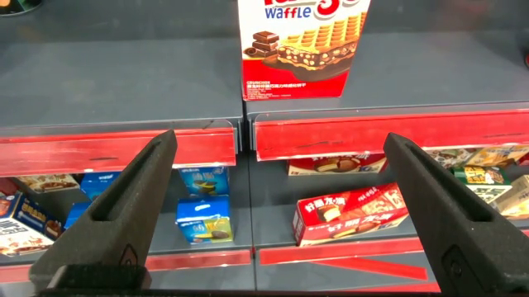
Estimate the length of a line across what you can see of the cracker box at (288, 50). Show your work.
True size ≈ 9.5 cm
Opposite edges: (241, 50), (356, 50)
Size in the image = 356 - 241 = 115 px
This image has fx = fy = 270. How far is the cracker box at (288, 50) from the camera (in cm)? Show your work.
Distance = focal length × true size / size in the image = 270 × 9.5 / 115 = 22.3 cm
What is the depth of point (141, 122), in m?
0.249
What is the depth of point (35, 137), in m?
0.245
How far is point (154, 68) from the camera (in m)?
0.294
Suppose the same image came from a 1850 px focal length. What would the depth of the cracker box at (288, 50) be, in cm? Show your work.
Distance = focal length × true size / size in the image = 1850 × 9.5 / 115 = 152.8 cm
